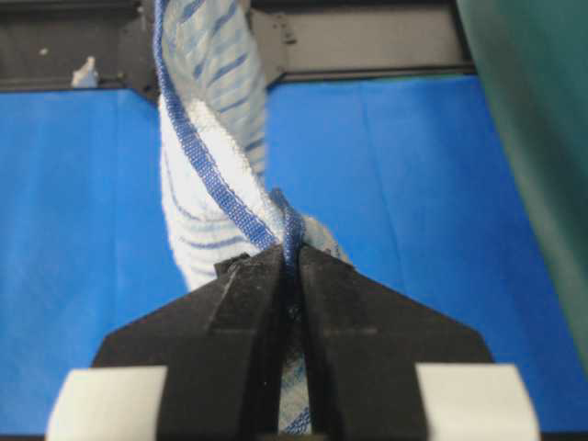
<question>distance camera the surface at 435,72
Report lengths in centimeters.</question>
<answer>Around 68.6 centimeters.</answer>
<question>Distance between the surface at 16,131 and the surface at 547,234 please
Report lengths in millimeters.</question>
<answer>Roughly 542 millimeters in a straight line.</answer>
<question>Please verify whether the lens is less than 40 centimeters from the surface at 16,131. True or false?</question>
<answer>false</answer>
